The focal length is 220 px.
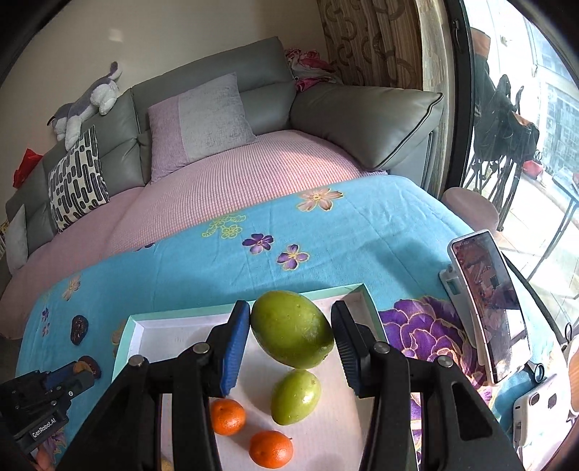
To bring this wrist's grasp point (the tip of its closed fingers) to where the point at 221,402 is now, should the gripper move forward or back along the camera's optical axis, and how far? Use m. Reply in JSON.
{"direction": "forward", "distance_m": 0.022}

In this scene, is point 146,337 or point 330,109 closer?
point 146,337

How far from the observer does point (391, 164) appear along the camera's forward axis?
1.505ft

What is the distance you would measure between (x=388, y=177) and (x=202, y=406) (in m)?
0.473

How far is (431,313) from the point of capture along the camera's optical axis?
0.193m

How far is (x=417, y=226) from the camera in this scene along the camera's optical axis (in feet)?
0.951

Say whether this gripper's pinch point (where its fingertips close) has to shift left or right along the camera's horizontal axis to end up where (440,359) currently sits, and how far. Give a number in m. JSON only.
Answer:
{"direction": "right", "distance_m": 0.056}

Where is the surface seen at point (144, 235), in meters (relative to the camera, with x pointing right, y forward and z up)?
(-0.336, 0.440, 0.032)

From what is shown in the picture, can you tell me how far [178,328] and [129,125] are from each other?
43.11 inches

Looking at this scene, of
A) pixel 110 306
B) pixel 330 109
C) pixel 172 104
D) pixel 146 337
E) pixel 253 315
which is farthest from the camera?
pixel 172 104

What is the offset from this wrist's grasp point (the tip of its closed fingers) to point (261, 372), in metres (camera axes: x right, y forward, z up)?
(-0.028, 0.062, -0.084)

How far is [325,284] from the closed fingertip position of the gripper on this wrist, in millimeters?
134

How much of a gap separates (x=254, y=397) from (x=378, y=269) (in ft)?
0.649

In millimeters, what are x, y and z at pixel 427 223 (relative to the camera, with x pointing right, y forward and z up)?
(213, 290, 39)

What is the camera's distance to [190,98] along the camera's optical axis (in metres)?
0.644

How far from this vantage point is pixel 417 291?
217mm

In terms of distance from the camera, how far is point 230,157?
0.603m

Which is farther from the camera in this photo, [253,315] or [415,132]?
[415,132]

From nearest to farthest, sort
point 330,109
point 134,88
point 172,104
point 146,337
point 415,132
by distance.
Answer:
1. point 146,337
2. point 415,132
3. point 330,109
4. point 172,104
5. point 134,88

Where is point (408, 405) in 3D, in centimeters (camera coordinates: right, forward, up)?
(3.4, 4.5, -4.4)

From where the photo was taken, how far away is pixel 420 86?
1.505 ft

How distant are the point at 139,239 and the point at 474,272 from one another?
1.971ft

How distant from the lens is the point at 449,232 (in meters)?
0.269

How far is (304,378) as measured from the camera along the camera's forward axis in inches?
6.01

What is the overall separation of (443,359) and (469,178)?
119.5 cm

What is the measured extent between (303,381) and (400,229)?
0.812 feet

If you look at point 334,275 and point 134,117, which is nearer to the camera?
point 334,275
